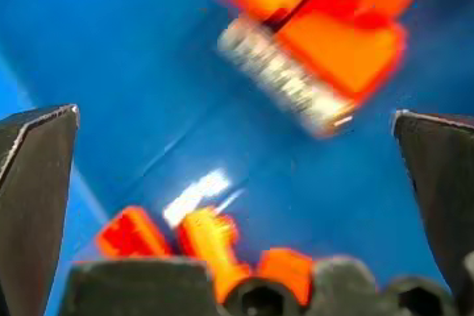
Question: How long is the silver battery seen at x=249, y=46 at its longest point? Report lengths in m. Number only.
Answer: 0.049

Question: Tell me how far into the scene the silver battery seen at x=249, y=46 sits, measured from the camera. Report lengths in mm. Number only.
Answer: 171

